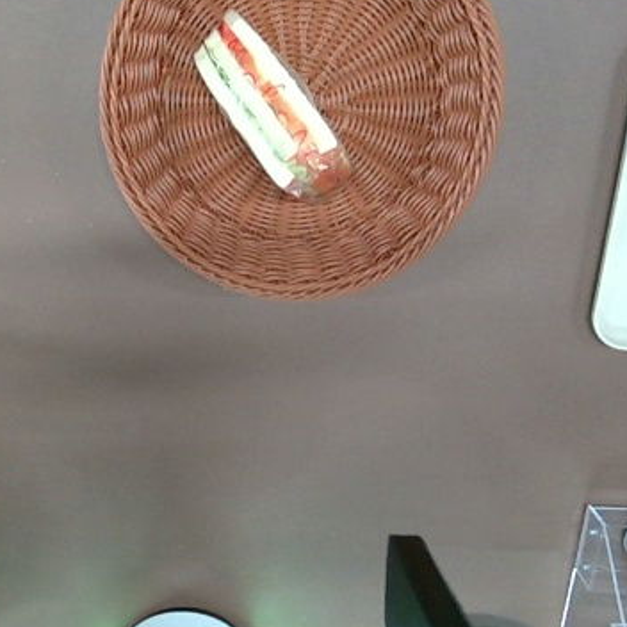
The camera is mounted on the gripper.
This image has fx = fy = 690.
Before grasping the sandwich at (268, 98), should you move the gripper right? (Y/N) Y
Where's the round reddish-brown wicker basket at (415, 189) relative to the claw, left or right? right
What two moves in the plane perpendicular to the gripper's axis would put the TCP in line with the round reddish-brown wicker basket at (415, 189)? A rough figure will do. right by 15 cm; up by 9 cm
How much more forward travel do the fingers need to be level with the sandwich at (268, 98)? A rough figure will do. approx. 33 cm
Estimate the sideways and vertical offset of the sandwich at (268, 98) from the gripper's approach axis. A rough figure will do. right by 3 cm; up by 15 cm
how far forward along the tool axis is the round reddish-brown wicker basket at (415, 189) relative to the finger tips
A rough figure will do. approx. 41 cm
